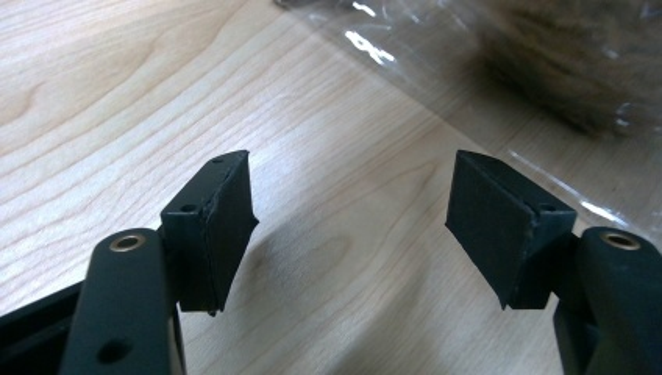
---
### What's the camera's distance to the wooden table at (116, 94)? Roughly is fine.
140 millimetres

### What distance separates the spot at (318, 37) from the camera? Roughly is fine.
168 millimetres

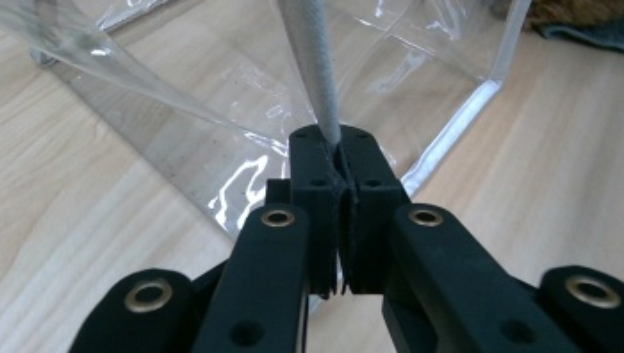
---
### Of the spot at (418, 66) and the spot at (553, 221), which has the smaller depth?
the spot at (553, 221)

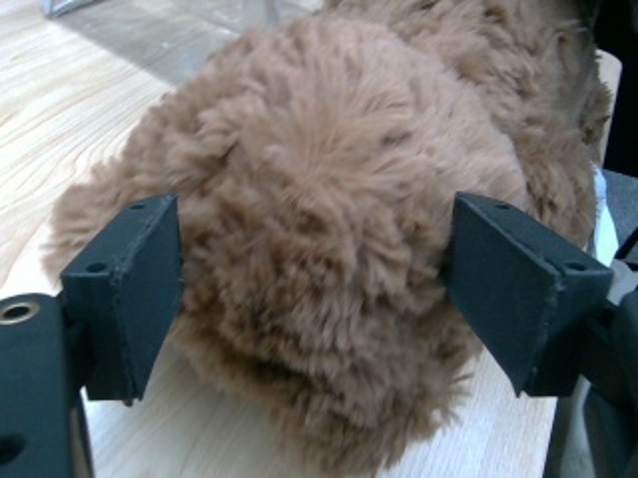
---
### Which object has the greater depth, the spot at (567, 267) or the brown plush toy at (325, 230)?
the brown plush toy at (325, 230)

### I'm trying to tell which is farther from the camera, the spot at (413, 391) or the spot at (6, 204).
the spot at (6, 204)

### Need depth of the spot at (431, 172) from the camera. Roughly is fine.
104 millimetres

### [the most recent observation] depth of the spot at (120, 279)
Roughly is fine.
71 millimetres

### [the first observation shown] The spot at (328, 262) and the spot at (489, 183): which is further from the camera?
the spot at (328, 262)

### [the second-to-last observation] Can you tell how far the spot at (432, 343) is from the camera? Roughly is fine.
71 millimetres

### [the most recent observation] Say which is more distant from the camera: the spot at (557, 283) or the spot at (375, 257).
the spot at (375, 257)

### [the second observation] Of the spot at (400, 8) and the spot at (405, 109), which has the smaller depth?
the spot at (405, 109)

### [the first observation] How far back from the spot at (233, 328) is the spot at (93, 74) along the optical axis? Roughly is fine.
46 millimetres

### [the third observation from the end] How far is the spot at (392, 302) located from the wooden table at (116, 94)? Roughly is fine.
136 millimetres

